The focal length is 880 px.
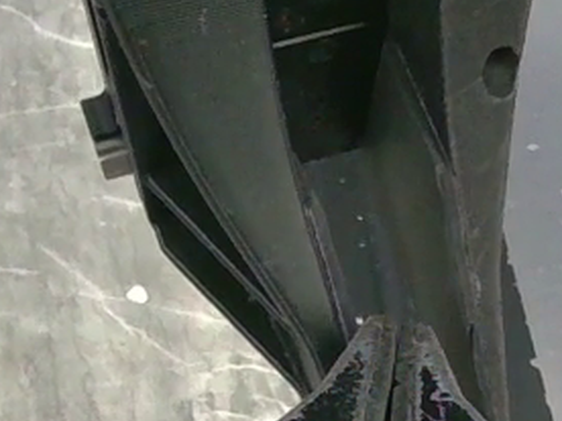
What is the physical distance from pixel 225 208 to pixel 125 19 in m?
0.036

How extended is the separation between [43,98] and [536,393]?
30.7cm

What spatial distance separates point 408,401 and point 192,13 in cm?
6.3

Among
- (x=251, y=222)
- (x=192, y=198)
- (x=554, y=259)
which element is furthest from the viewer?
(x=554, y=259)

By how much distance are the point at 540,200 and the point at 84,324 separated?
0.810 feet

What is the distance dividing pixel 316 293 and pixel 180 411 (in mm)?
286

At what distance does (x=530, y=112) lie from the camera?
503 mm

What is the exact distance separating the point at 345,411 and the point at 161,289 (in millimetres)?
362

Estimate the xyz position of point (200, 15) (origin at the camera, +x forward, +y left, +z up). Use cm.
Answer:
(12.9, 1.1, 2.8)

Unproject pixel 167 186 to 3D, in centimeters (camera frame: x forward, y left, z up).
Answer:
(18.4, 2.2, 0.5)

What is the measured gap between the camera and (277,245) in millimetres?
153

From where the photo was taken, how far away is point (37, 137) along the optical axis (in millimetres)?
496

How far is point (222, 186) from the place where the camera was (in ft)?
0.482

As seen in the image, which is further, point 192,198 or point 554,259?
point 554,259

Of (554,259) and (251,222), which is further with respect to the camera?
(554,259)

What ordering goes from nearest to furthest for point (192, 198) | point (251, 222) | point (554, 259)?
point (251, 222) < point (192, 198) < point (554, 259)

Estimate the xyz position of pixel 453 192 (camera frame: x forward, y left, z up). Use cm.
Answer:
(15.9, -3.2, 0.3)

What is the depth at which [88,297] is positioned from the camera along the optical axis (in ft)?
1.492

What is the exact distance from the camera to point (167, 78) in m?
0.134

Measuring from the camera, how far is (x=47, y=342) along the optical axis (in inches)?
17.47

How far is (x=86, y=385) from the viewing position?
1.425 feet

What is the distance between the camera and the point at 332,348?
0.530 ft

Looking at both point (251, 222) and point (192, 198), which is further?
point (192, 198)
